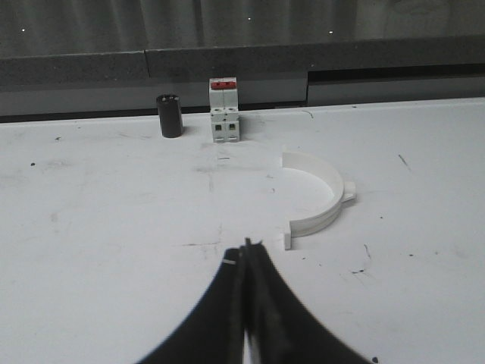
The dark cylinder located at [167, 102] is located 391 mm from the end effector's fingertips.
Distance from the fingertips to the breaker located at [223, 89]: 374 mm.
